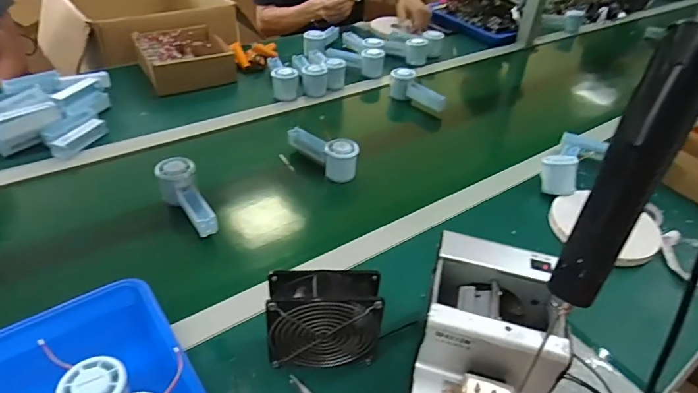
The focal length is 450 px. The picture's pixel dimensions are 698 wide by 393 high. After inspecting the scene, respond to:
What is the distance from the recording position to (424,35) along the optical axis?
130.5cm

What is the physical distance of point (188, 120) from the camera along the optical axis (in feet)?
3.13

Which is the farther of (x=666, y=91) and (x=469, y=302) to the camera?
(x=469, y=302)

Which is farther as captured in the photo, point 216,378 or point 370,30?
point 370,30

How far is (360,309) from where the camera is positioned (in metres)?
0.45

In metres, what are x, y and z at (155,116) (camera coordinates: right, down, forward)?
(-0.404, -0.167, 0.937)

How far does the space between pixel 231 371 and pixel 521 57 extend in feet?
4.70

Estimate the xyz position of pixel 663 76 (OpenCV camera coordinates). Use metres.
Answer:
(0.195, -0.074, 0.278)

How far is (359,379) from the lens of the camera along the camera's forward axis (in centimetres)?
49.9

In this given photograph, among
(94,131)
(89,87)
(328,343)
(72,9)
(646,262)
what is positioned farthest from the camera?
(72,9)

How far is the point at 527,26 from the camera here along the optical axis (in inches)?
55.09

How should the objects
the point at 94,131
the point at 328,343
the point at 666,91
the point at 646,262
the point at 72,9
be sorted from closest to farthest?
the point at 666,91
the point at 328,343
the point at 646,262
the point at 94,131
the point at 72,9

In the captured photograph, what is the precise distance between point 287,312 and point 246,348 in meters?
0.12

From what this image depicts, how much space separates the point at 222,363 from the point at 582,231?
39.3 cm

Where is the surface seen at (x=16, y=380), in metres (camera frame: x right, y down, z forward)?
(-0.355, 0.196, 0.479)

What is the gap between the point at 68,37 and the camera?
118.2 centimetres

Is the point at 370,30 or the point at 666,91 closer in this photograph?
the point at 666,91

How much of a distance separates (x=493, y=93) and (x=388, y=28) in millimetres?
529

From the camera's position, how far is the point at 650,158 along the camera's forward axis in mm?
288

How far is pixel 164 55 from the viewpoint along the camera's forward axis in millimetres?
983

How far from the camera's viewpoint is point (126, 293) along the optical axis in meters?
0.55

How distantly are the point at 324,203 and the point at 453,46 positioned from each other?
66.2 cm

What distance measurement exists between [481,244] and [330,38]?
2.768 feet
